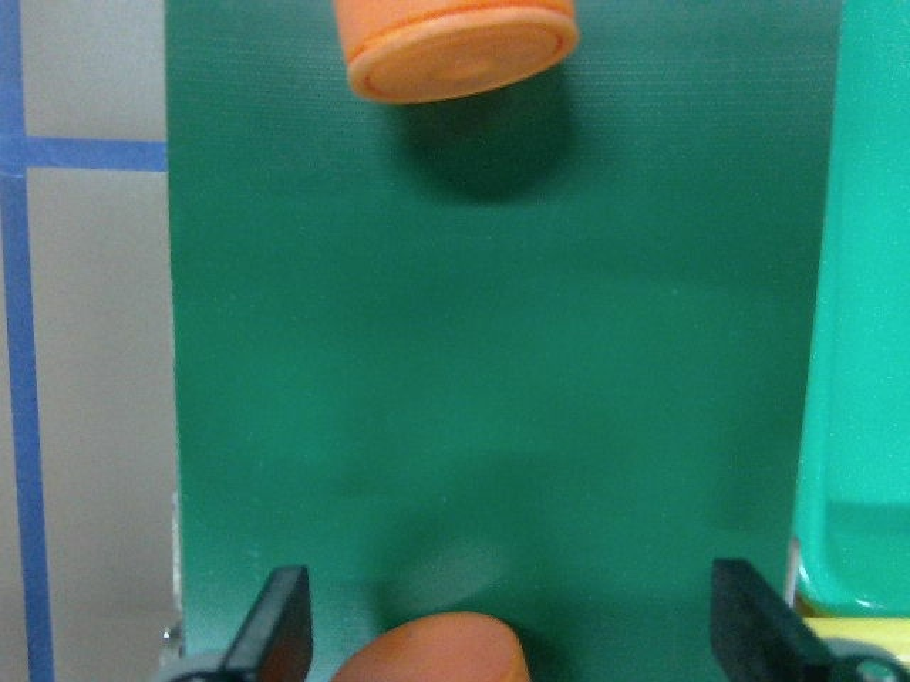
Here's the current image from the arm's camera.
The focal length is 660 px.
Operator: Please say if the orange cylinder at x=413, y=50 is on the left or right of the tool.
Robot: From what I can see, left.
Operator: how far away is the orange cylinder at x=413, y=50 from the camera in this shot
[cm]
Robot: Around 11.8 cm.
